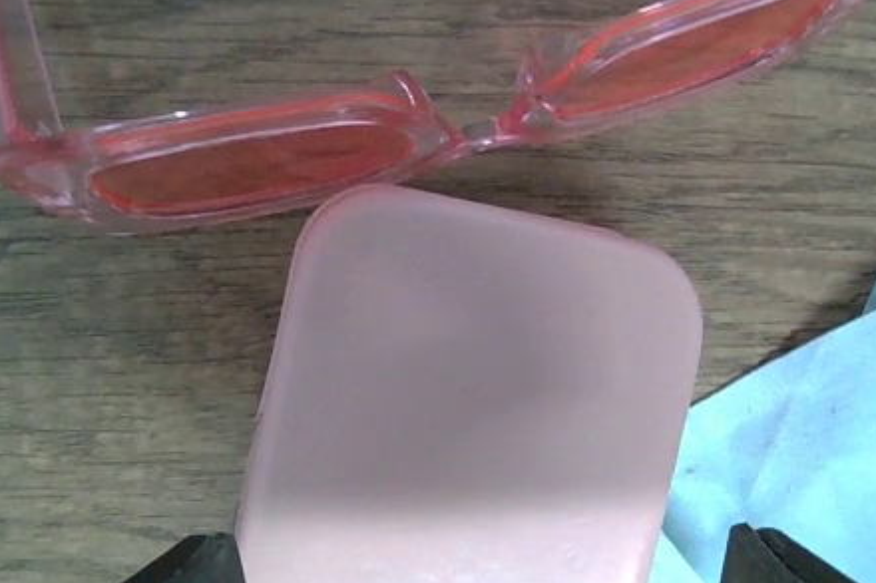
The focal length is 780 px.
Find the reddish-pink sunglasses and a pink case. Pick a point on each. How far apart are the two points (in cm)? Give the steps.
Reddish-pink sunglasses: at (433, 138), depth ≈ 12.7 cm
Pink case: at (472, 486), depth ≈ 12.6 cm
Gap across the image ≈ 5.7 cm
Depth gap = 12.7 - 12.6 = 0.1 cm
Total distance = sqrt(gap across the image^2 + depth gap^2) = sqrt(5.7^2 + 0.1^2) = 5.7 cm
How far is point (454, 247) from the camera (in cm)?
12.4
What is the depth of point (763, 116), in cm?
16.0
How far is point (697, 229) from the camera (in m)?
0.159
